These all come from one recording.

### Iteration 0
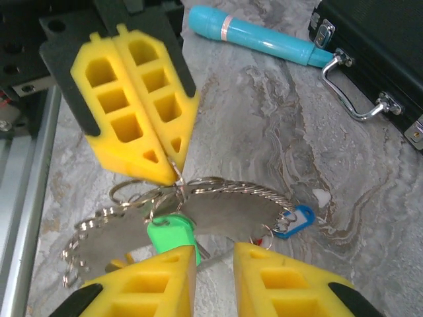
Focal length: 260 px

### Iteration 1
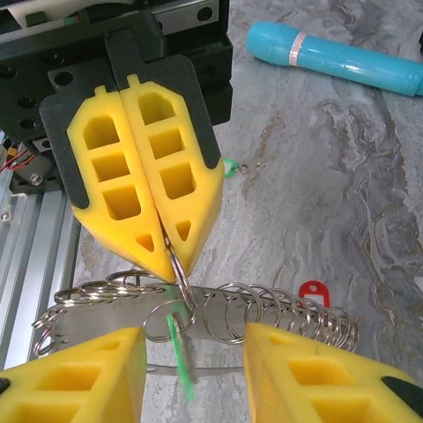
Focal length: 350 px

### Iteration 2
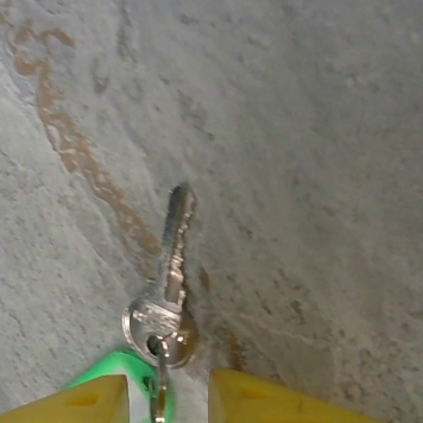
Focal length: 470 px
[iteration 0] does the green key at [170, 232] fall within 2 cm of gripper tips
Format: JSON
{"estimate": false}
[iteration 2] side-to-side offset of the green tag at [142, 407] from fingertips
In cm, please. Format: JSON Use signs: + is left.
{"left_cm": 0.6}
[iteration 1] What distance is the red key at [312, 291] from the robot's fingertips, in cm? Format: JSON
{"estimate_cm": 20.5}
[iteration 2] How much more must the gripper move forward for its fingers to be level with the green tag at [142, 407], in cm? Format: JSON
{"estimate_cm": 1.2}
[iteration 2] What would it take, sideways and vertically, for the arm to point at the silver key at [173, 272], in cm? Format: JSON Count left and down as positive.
{"left_cm": -0.1, "down_cm": -2.0}
